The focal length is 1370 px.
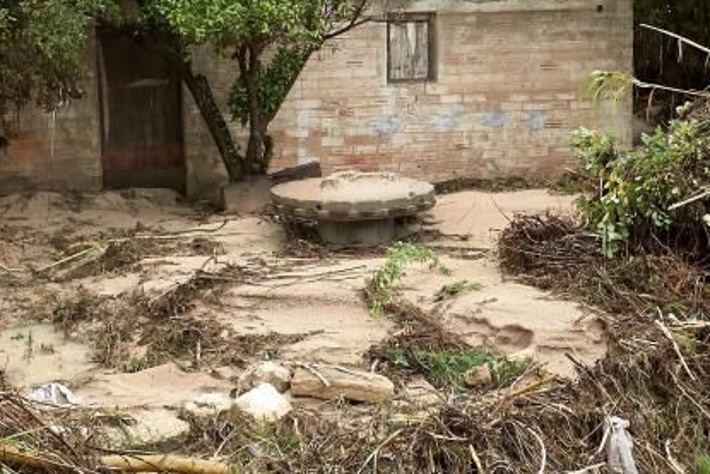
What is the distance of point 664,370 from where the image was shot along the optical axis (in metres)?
8.89

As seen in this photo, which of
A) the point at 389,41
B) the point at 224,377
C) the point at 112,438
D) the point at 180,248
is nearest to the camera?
the point at 112,438

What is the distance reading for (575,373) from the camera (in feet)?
29.9

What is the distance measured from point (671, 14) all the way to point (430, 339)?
33.9ft

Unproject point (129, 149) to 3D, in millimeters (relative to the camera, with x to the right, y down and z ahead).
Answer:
(-2822, -1094, 17045)

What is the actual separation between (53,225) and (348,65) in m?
4.15

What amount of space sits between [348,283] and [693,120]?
10.7 feet

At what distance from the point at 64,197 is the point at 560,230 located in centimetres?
642

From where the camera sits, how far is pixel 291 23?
1491 cm

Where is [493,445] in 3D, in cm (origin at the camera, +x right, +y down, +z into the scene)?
(81, 121, 804)

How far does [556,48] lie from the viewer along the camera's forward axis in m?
17.2

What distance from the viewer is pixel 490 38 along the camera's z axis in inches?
667

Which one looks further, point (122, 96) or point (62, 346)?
point (122, 96)

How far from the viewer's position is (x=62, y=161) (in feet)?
54.6

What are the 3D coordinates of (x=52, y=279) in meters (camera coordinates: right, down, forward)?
(-2.82, 0.39, 12.77)

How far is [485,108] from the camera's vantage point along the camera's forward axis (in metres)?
17.1

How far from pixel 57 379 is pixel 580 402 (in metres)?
3.69

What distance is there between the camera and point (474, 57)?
16954 mm

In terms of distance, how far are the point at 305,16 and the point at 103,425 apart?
311 inches

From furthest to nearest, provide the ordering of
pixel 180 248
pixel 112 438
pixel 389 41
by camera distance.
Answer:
pixel 389 41
pixel 180 248
pixel 112 438

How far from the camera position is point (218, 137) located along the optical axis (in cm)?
1601

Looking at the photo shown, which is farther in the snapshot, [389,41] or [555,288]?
[389,41]

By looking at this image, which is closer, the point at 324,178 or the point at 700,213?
the point at 700,213
